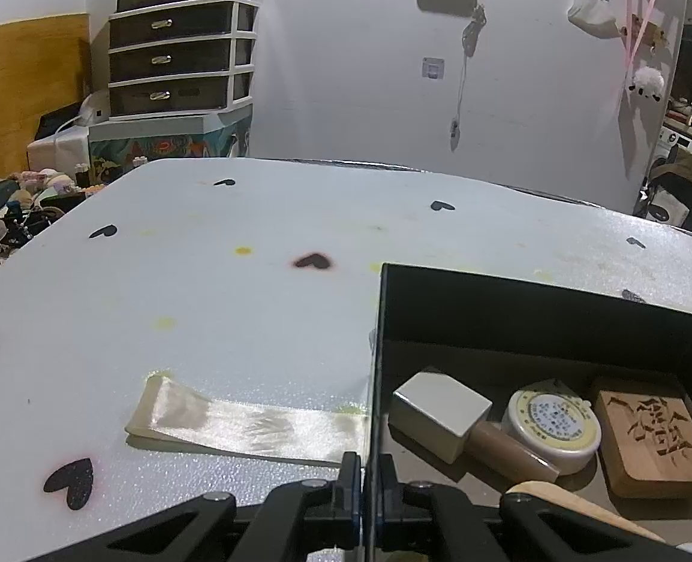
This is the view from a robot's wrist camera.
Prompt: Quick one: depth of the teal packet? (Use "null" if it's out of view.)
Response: null

Prompt: Give a pixel on the heart-patterned white table, and its distance along the optical axis in centimeters. (Use "null" if it's out of view.)
Response: 189,281, 32.1 cm

Prompt: What's the camera-distance offset of the spot at pixel 219,237 beyond the brown cylinder at 511,452? (Use "null" if it's out of view.)
Response: Depth difference is 20.9 cm.

